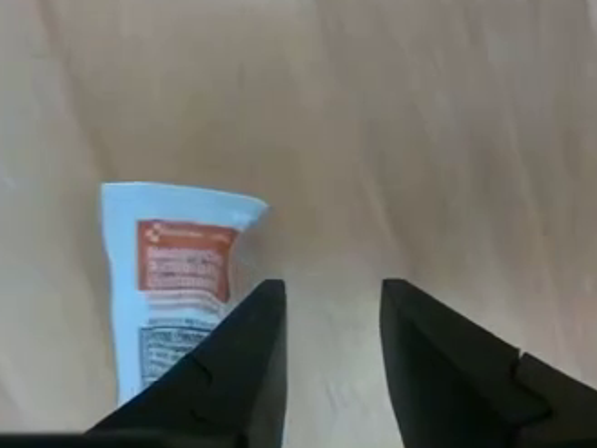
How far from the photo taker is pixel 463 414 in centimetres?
7.4

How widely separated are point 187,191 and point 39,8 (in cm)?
4.2

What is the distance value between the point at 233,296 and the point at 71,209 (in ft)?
0.12

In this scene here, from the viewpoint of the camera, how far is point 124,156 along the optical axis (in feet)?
0.37

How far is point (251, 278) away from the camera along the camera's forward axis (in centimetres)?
11.8

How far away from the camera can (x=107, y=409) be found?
129mm

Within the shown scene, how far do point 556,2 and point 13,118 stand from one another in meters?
0.10

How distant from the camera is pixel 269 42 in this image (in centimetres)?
10.5

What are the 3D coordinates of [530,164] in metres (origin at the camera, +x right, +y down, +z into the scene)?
(0.042, -0.011, 0.108)

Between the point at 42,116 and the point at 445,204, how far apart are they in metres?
0.08

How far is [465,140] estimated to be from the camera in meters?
0.11

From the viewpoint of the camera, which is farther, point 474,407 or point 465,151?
point 465,151

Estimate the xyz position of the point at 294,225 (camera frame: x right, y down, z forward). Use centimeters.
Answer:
(-0.1, 0.0, 11.4)

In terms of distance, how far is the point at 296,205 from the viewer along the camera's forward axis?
0.11 meters

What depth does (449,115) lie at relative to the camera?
0.348 feet

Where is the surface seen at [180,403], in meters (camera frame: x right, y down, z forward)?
(-0.013, 0.019, 0.064)

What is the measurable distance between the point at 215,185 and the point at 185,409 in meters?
0.06

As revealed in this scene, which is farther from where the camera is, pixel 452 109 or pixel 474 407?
pixel 452 109

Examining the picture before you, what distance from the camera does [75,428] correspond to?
0.429ft
